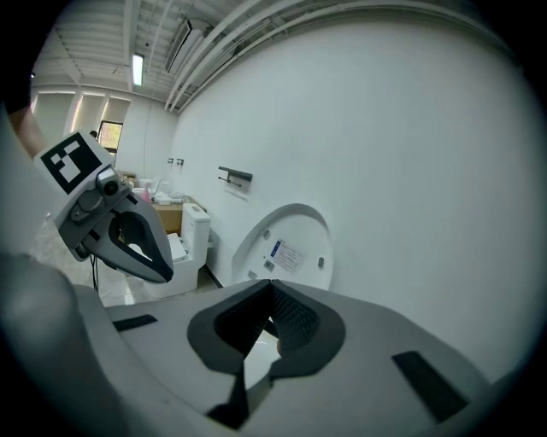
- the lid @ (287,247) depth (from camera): 54.1 centimetres.
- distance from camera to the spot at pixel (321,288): 42.4 centimetres.
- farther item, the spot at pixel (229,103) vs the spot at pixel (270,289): The spot at pixel (229,103).
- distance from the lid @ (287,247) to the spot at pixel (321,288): 21.3 centimetres.
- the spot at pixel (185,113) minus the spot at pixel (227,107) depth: 130.6 centimetres.
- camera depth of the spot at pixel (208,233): 91.6 centimetres.
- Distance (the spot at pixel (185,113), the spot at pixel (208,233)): 349.9 centimetres.
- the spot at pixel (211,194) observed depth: 116.8 centimetres.
